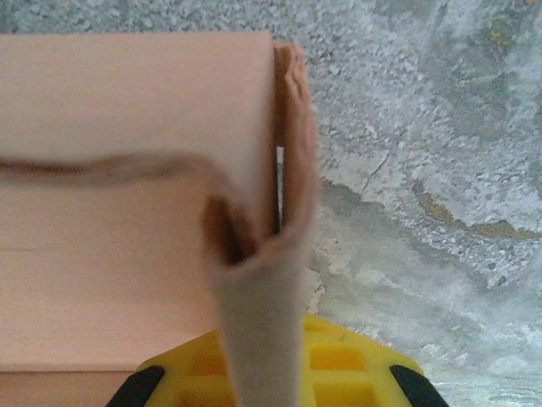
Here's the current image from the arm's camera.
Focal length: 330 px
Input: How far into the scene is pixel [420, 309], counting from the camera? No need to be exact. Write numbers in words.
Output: Four inches.
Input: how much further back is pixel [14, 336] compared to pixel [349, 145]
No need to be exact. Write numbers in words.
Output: One inch.
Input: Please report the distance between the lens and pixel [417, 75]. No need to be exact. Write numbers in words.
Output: Three inches.
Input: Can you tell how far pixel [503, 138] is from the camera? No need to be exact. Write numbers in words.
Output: Three inches.
